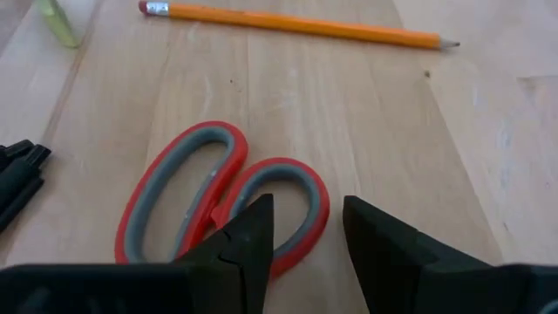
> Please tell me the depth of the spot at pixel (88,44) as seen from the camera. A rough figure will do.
14 cm
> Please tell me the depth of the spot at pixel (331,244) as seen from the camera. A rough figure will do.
10 cm
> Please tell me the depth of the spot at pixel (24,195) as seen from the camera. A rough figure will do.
10 cm
